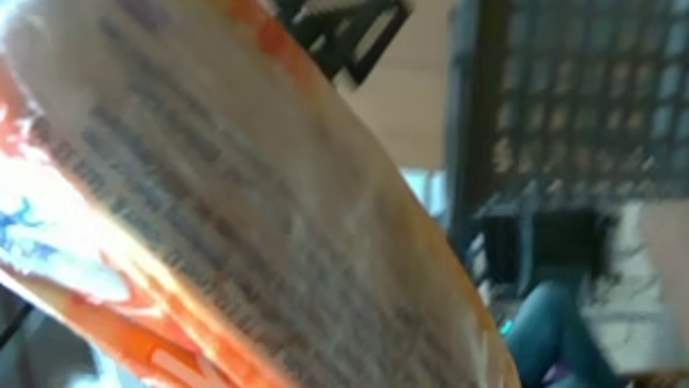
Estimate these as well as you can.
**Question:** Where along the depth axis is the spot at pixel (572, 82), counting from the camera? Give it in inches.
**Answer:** 23.7 inches

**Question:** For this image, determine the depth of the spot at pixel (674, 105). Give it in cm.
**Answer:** 61.2 centimetres

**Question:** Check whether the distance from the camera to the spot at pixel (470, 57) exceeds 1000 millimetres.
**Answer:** No

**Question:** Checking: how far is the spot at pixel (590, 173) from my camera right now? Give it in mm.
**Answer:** 635 millimetres

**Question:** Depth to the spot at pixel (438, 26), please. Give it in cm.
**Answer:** 100.2 centimetres

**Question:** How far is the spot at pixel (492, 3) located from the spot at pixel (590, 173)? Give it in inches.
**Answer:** 7.0 inches

